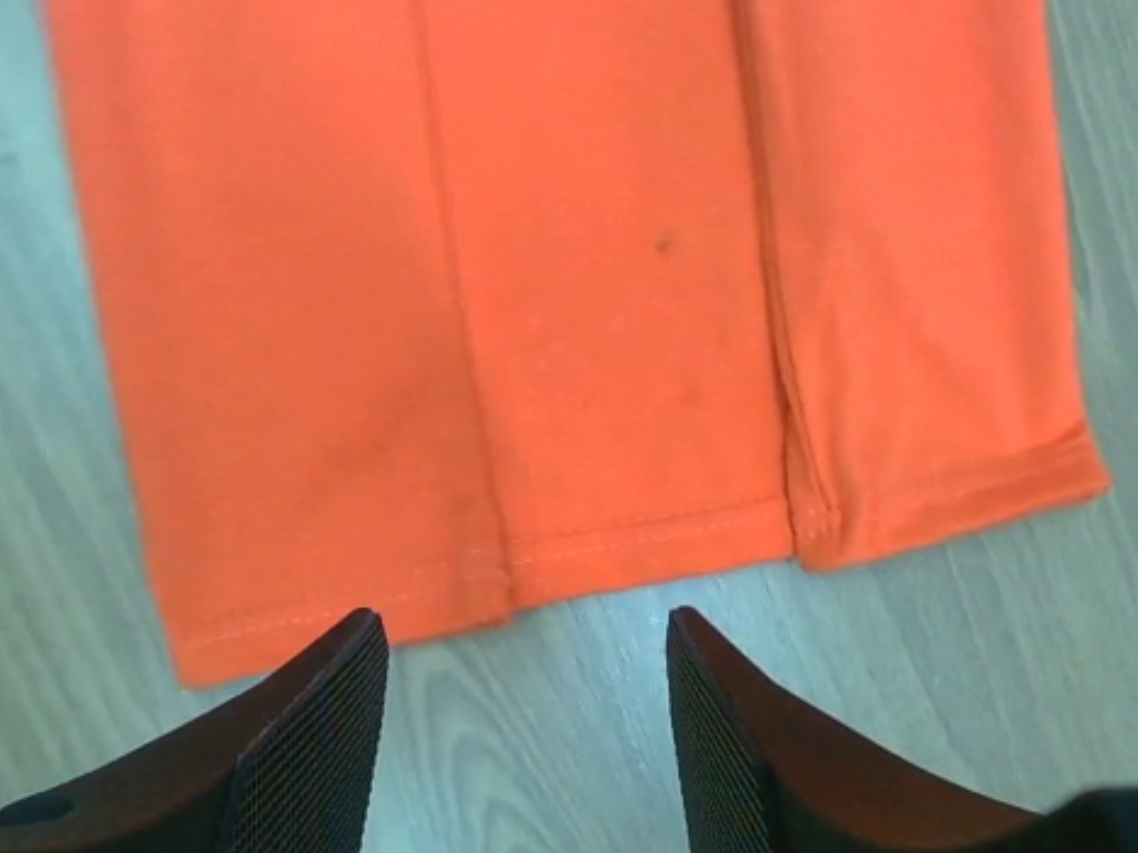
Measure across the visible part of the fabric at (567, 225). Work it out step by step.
Physical size: about 25.5 cm
Endpoints: (99, 303), (1056, 144)
Size in pixels = sqrt((1056 - 99)^2 + (303 - 144)^2) = 970 px
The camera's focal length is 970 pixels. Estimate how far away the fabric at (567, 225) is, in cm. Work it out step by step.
Distance from the camera = focal length * physical size / size in pixels = 970 * 25.5 / 970 = 25.5 cm
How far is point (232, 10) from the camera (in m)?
0.238
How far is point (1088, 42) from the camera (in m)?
0.258
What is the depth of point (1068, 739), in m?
0.278
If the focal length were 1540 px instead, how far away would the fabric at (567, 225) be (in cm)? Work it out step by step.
Distance from the camera = focal length * physical size / size in pixels = 1540 * 25.5 / 970 = 40.5 cm
